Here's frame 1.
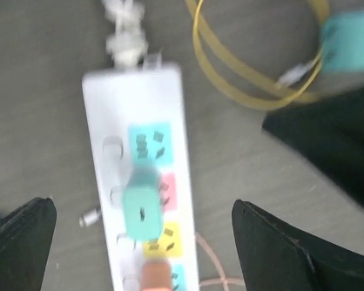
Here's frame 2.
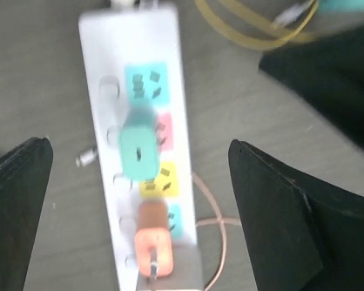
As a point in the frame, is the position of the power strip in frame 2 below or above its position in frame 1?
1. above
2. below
1
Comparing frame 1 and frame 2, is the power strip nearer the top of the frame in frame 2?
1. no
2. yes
2
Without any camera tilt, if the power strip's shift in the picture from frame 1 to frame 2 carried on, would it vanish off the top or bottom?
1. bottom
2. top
2
